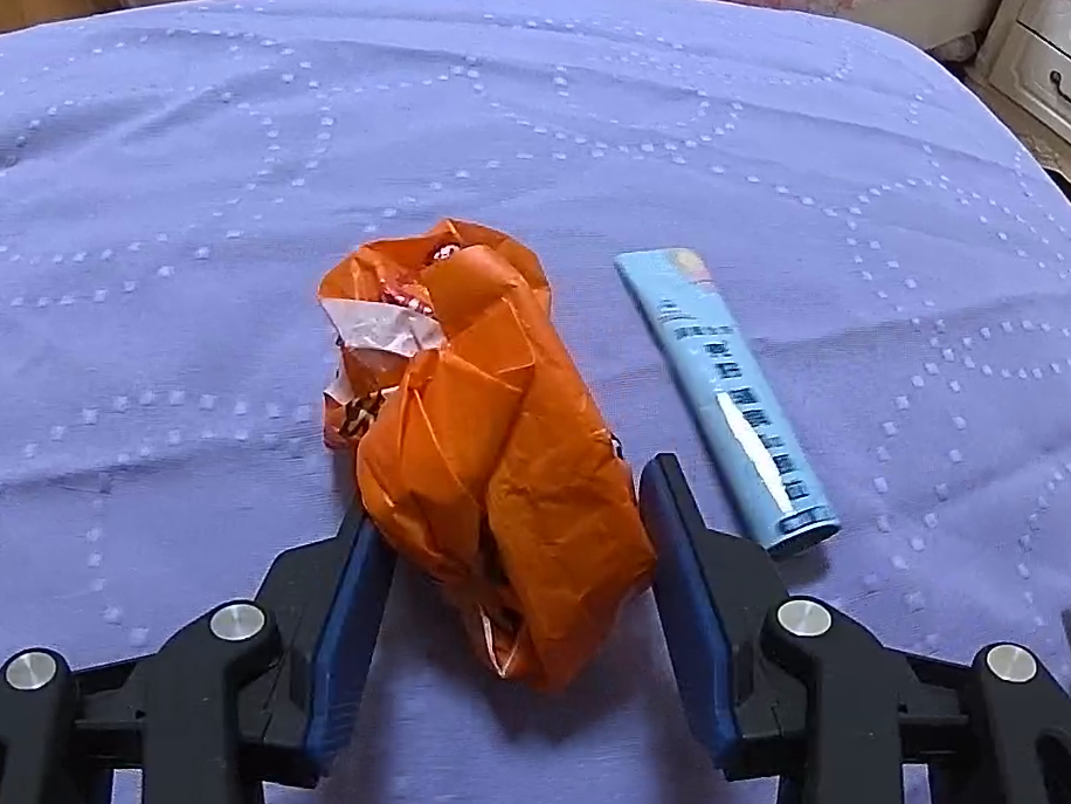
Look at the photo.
Operator: Can you estimate how wide the orange plastic bag actually is?
(1) 4 centimetres (2) 2 centimetres
Robot: 1
Operator: I'd like the distance from the camera to the orange plastic bag.
(1) 4 centimetres (2) 10 centimetres (3) 6 centimetres
Robot: 2
